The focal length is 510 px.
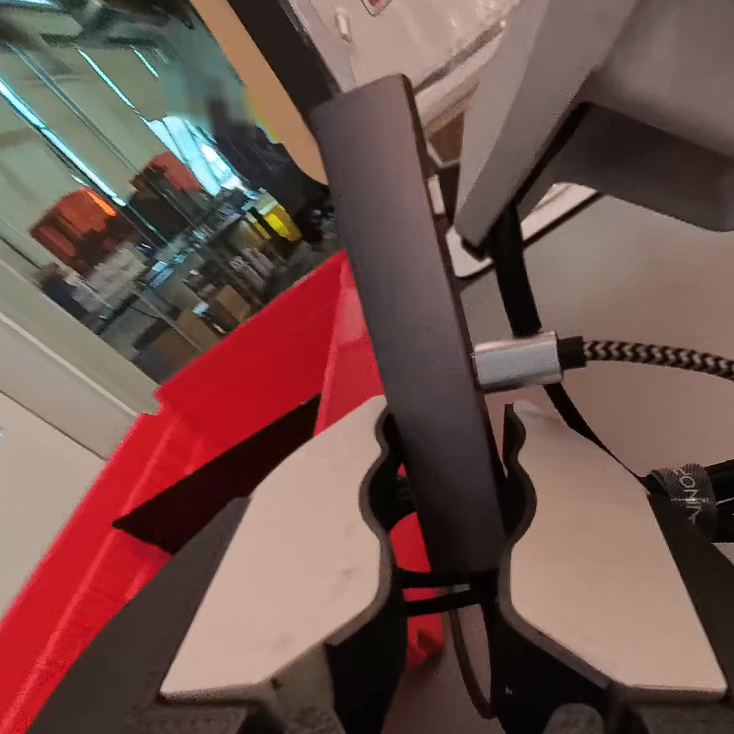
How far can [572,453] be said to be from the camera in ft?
0.318

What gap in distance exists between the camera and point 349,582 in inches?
2.93

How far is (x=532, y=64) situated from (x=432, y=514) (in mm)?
85

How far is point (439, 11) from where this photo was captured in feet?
1.368

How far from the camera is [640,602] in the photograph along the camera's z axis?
2.48 inches

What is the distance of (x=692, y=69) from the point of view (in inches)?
3.13

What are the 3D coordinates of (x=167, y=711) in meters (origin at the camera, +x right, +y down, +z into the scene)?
(-0.023, 0.042, 0.061)

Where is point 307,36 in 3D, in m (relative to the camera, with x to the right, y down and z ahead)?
(-0.035, -0.245, 0.451)

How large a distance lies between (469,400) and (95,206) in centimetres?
435.3

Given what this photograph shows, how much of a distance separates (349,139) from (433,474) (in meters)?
0.072

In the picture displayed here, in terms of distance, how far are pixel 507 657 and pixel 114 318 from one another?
13.728 ft

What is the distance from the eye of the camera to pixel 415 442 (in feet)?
0.369

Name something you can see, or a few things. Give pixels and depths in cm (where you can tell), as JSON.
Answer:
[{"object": "dark hub", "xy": [408, 330], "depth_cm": 11.3}, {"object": "braided cable", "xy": [706, 367]}]

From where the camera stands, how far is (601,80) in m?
0.083

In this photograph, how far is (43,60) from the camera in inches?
231.98
